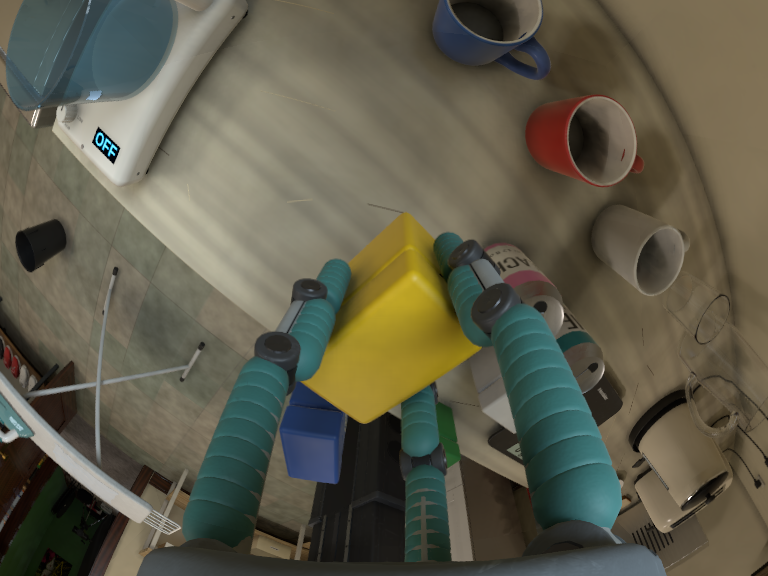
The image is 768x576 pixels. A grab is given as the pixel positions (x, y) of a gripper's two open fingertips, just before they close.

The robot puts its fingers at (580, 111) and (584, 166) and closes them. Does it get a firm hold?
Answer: No

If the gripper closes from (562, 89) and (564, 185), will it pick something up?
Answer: Yes

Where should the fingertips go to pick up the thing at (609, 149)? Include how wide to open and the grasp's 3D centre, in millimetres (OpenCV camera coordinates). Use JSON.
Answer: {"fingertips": [[583, 91], [583, 186]], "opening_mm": 90, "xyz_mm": [181, -134, 236]}

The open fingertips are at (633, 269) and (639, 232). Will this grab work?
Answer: No

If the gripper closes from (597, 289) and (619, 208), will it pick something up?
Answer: No

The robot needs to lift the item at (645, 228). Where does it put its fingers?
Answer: [[626, 286], [660, 215]]

